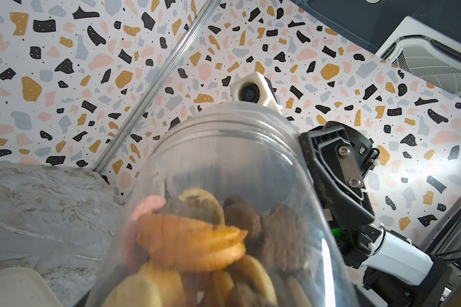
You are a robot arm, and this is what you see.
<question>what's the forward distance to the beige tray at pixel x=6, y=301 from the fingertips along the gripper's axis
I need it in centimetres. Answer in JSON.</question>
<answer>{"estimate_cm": 12.0}</answer>
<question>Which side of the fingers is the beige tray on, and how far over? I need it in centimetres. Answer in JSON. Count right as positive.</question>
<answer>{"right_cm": -31.7}</answer>
